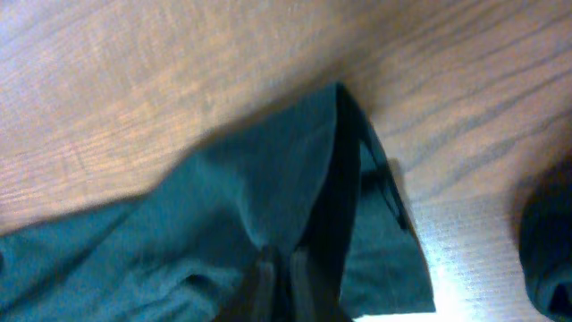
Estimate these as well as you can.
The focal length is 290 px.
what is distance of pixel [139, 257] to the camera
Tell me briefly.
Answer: Roughly 251 mm from the viewpoint.
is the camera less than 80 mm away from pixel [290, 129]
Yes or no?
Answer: No.
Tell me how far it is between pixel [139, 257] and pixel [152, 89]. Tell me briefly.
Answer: Somewhere around 144 mm.
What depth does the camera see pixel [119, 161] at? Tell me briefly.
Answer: Approximately 243 mm.
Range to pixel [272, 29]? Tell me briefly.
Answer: 177 mm or so.
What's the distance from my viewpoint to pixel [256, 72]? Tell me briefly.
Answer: Estimated at 187 mm.
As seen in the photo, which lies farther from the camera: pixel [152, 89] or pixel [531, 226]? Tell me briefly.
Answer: Pixel [152, 89] sits farther back.
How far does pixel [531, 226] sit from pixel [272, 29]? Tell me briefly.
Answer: Just about 185 mm.
